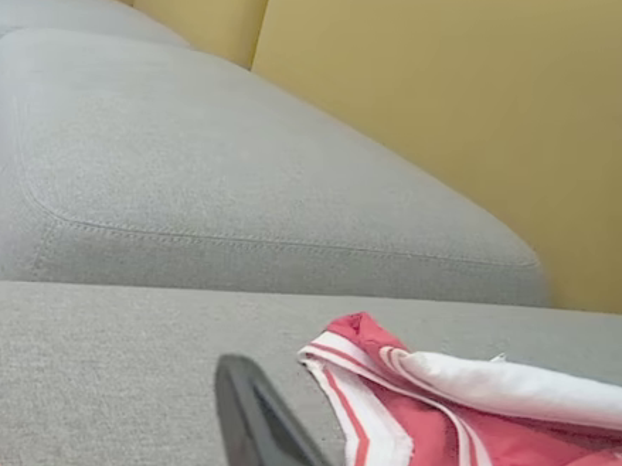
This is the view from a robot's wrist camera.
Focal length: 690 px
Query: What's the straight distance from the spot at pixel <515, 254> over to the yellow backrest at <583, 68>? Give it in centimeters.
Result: 22.7 cm
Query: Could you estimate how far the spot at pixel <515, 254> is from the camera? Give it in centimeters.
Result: 79.6 cm
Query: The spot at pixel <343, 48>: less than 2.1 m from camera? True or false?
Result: True
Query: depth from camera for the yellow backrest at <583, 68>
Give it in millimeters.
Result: 884 mm
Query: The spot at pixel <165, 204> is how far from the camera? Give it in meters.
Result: 0.616 m
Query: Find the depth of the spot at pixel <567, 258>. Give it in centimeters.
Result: 84.7 cm
